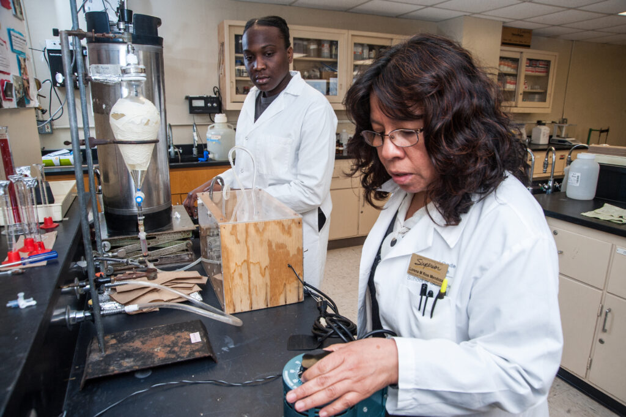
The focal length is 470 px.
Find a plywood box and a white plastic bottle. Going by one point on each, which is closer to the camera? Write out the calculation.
Plywood box: pixel (250, 250), depth ~ 127.8 cm
White plastic bottle: pixel (582, 177), depth ~ 254.3 cm
Depths: 127.8 < 254.3
Answer: plywood box
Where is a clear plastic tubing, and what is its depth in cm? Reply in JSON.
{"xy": [184, 296], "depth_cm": 123.5}
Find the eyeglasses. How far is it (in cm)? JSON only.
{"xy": [394, 136], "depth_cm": 100.8}
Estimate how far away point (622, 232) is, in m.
1.990
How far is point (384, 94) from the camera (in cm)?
98.6
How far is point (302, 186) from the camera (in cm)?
188.7
